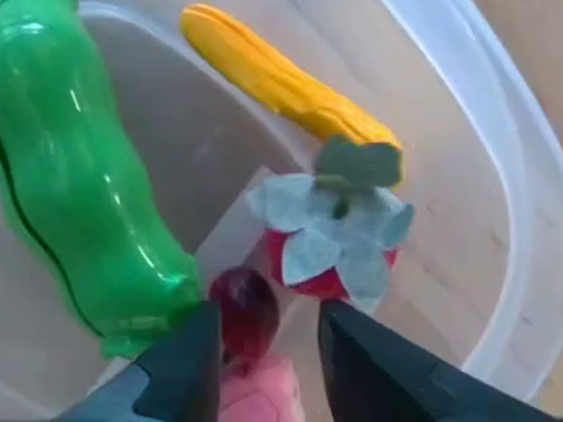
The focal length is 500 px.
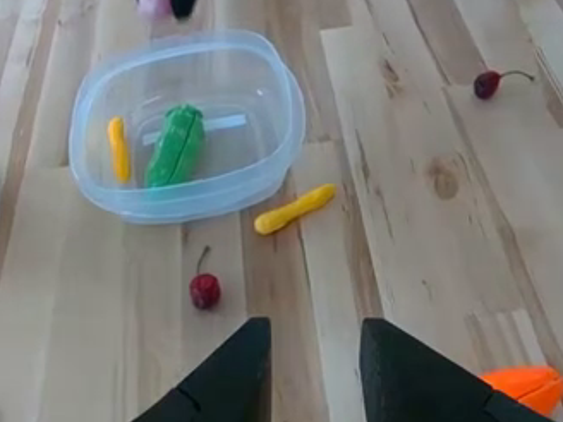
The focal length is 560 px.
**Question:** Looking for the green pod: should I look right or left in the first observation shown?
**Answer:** left

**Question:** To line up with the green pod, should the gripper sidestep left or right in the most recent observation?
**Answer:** left

